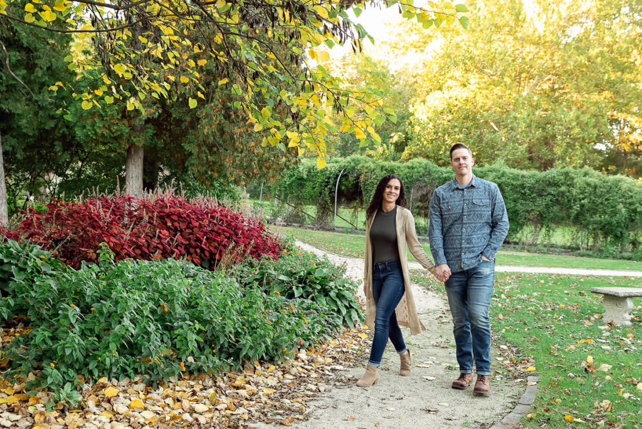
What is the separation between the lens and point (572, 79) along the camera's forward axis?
1075 inches

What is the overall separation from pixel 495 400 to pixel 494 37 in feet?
84.1

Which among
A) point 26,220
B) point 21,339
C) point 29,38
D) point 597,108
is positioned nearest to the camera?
point 21,339

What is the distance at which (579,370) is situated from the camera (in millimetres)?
5094

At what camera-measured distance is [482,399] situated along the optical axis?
14.1 feet

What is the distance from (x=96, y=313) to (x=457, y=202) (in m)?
3.11

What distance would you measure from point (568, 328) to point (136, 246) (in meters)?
5.89

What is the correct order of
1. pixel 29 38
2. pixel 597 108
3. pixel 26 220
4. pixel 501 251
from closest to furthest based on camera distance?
pixel 26 220, pixel 29 38, pixel 501 251, pixel 597 108

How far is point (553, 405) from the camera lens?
4.13m

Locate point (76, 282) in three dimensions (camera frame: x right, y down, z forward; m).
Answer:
(-2.02, 0.56, 4.21)

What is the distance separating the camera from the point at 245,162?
40.5 ft

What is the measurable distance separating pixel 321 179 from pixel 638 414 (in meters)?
19.2

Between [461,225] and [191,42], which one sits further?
[191,42]

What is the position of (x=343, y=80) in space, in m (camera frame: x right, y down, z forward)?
(0.17, -1.05, 3.99)

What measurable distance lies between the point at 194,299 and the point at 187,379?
72 cm

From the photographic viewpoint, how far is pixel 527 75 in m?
27.5

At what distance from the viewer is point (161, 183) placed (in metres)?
14.0

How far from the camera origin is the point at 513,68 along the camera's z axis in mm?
26000

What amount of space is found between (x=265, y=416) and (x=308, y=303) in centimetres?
226

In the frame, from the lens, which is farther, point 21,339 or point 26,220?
point 26,220

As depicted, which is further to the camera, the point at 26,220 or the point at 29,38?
the point at 29,38

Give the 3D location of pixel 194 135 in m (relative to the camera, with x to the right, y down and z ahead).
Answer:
(-3.02, -1.88, 12.15)

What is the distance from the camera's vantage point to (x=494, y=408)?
4.12 meters
